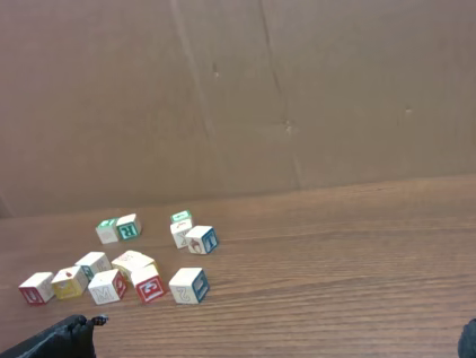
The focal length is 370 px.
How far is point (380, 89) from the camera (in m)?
0.556
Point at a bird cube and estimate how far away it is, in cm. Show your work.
Pixel: (190, 282)
Endpoints: (169, 285), (208, 285)
Apparent span = 208 - 169 = 39 px
Actual span ≈ 4.4 cm
Depth = focal length · actual span / apparent span = 370 · 4.4 / 39 = 41.7 cm
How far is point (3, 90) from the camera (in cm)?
74.6
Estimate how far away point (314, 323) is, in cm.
35.6
